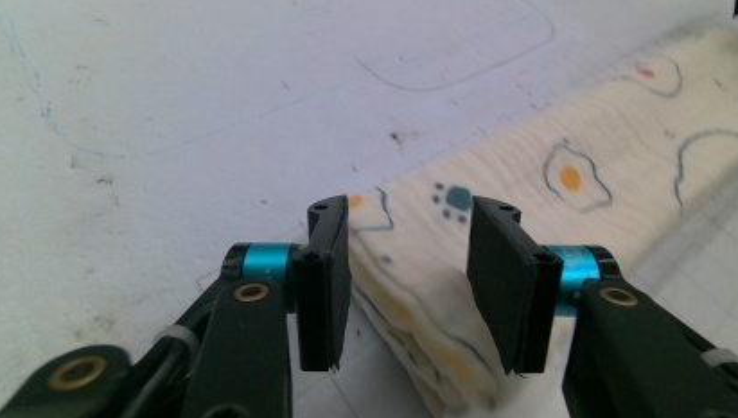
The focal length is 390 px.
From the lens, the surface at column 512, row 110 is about 20.3 cm away.
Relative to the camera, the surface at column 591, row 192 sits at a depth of 15.5 cm.
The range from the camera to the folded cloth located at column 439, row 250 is 11.0 cm.
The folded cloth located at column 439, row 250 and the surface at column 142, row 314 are 9.0 cm apart.
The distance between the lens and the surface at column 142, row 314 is 11.5 cm.
